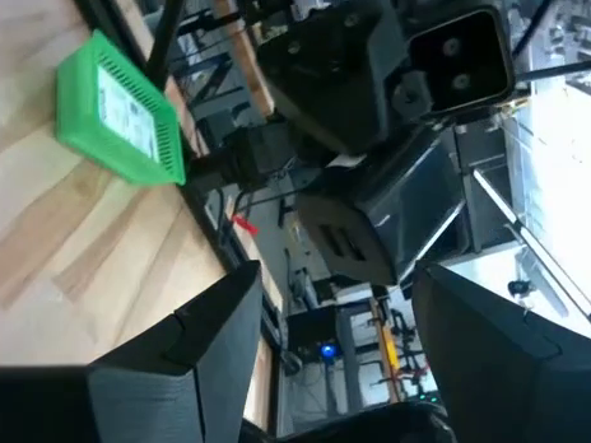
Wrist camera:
the green bin seen at (125,112) horizontal side vs hand - left
the green bin seen at (125,112) camera distance - 44.7 cm
